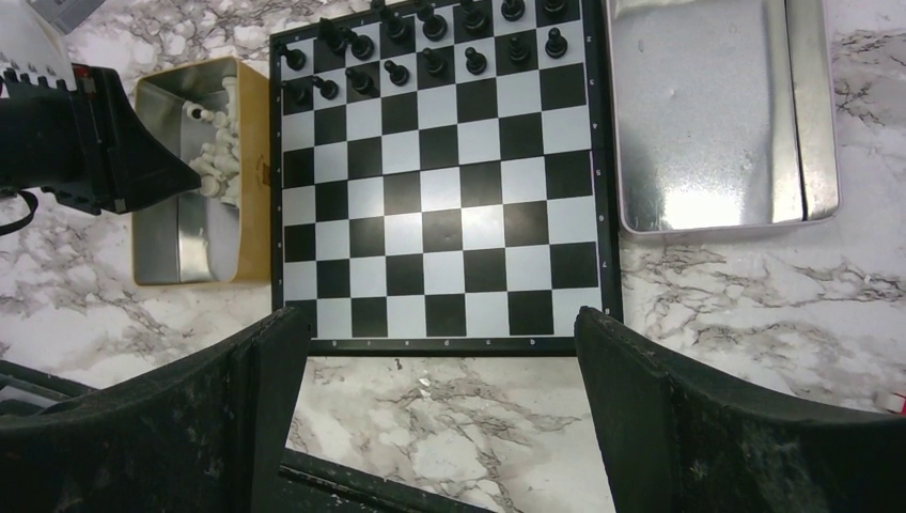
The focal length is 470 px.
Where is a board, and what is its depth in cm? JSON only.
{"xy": [444, 216], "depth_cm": 34.8}
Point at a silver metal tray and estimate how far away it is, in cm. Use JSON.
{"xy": [728, 160], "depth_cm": 30.6}
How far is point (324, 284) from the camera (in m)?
0.376
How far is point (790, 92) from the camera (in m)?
0.297
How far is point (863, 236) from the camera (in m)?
0.283
